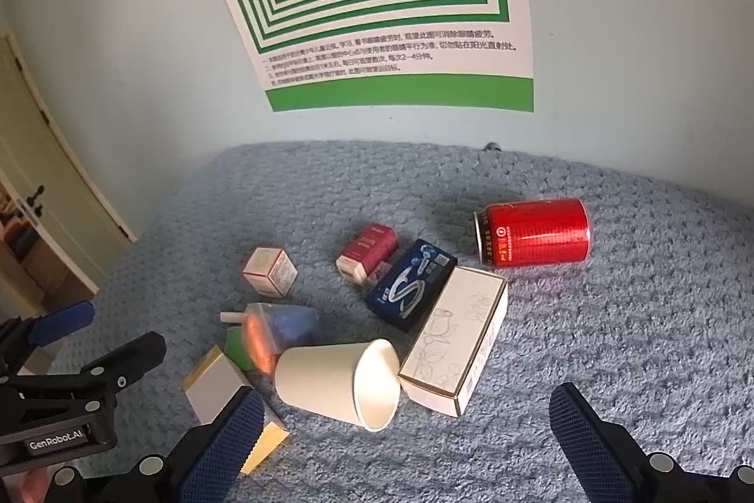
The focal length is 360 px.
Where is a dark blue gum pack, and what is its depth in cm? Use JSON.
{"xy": [409, 284], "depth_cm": 34.3}
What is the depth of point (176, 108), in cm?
71.3
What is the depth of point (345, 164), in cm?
54.6
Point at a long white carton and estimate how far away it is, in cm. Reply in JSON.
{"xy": [457, 345], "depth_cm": 26.3}
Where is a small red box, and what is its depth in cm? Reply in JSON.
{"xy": [367, 251], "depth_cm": 37.3}
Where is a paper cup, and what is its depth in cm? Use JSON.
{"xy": [343, 383], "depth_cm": 24.3}
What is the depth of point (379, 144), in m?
0.56
